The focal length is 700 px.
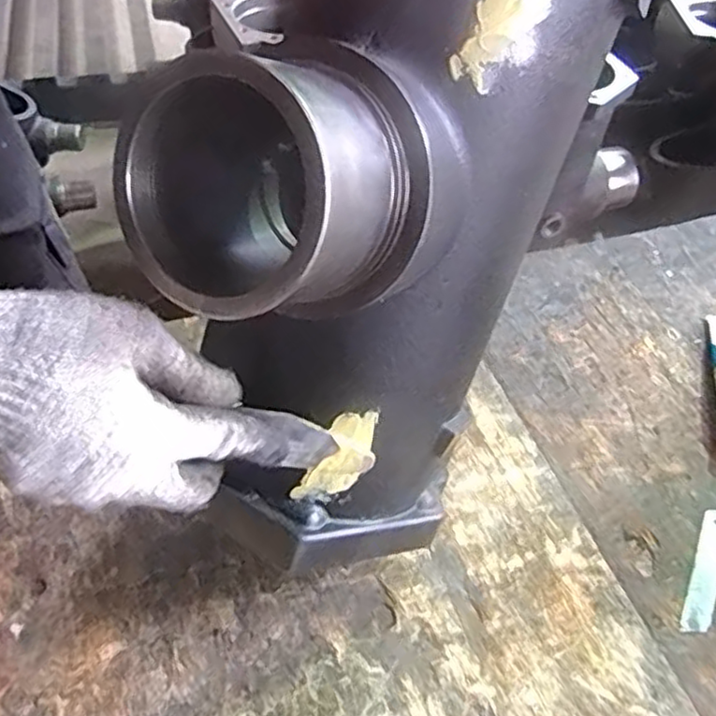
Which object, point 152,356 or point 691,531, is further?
point 691,531

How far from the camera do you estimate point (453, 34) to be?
29.2cm

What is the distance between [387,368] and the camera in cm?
36.1

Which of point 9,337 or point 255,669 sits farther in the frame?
point 255,669

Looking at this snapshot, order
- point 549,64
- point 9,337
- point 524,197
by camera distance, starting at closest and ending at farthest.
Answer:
point 9,337 → point 549,64 → point 524,197

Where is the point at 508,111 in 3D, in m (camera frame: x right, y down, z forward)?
(0.069, -0.113, 0.313)

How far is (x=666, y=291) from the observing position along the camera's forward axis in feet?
2.238

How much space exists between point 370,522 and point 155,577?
16.0 centimetres

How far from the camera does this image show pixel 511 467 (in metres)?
0.541

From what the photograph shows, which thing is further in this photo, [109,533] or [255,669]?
[109,533]

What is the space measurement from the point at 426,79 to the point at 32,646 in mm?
399

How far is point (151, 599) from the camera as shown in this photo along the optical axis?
0.462 m

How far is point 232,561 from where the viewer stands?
48.1 centimetres

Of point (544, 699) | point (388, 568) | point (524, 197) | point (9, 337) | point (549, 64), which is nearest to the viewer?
point (9, 337)

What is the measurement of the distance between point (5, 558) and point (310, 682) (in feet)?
0.709

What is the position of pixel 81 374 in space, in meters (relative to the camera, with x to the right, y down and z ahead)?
(-0.110, 0.006, 0.278)

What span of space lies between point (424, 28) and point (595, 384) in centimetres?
38.8

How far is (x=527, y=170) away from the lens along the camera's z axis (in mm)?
336

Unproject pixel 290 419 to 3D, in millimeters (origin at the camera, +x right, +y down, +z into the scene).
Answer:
(-35, 31, 364)

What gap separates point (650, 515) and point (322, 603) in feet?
0.810

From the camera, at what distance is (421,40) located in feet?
0.968

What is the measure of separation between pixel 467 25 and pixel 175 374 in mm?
202

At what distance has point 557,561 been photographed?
495 millimetres
